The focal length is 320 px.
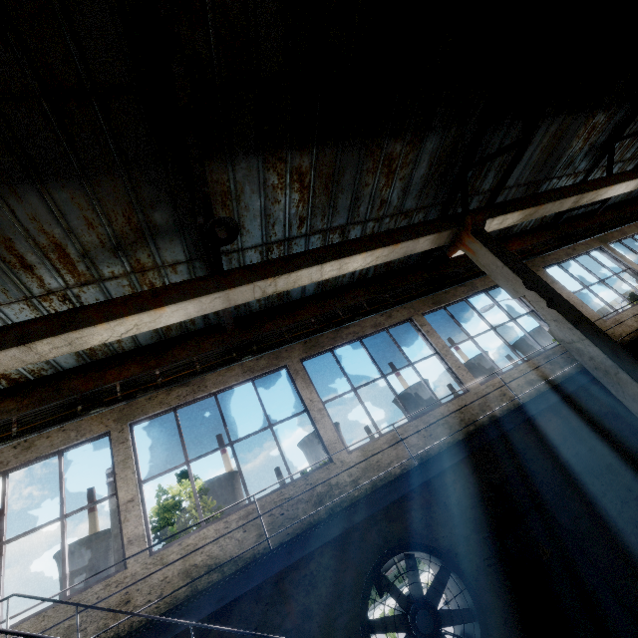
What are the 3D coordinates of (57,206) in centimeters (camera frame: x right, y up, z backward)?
(-412, 177, -502)

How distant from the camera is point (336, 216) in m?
7.86

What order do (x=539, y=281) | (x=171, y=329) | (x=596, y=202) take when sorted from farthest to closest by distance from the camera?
(x=596, y=202) → (x=171, y=329) → (x=539, y=281)

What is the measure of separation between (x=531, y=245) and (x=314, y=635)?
1358 centimetres

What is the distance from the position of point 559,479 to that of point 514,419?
341 centimetres

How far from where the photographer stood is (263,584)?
5.59 metres

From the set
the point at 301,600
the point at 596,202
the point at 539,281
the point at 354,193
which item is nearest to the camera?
the point at 301,600

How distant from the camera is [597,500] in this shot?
23.0ft

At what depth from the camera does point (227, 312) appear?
672cm

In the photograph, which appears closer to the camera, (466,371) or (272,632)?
(272,632)

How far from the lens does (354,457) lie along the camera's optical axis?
703 centimetres

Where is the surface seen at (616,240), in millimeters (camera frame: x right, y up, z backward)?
(12564, 3304, -13469)

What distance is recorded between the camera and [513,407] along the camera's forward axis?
26.8 ft

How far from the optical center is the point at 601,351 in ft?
18.3

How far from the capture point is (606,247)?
1296cm

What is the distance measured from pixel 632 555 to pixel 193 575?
8.57 m

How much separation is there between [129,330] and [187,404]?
2.85 m

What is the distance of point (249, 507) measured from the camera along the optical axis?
6250 millimetres

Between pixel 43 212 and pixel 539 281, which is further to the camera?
pixel 539 281

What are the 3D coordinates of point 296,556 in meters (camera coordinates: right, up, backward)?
(-0.28, -2.94, -3.95)

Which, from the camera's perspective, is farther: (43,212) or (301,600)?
(301,600)

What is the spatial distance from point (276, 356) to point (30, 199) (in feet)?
18.2

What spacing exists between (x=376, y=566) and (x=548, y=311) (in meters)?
5.80
